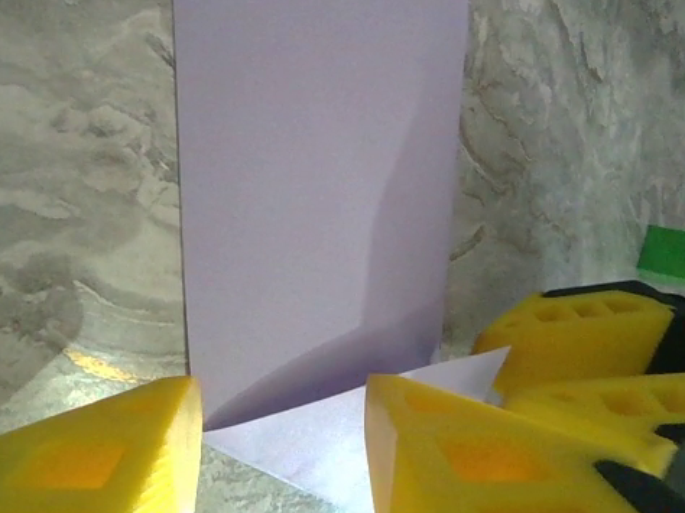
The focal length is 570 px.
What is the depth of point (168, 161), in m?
0.107
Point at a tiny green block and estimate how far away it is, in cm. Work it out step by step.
Pixel: (675, 252)
Endpoints: (668, 276), (680, 230)
Span in the image = sqrt((680 - 668)**2 + (276 - 230)**2) = 48 px
Actual span ~ 3.1 cm
Depth = focal length * actual span / span in the image = 570 * 3.1 / 48 = 36.8 cm
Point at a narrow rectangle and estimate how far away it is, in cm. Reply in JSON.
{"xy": [312, 151], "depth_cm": 13.4}
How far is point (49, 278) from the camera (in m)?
0.095
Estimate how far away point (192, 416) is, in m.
0.087
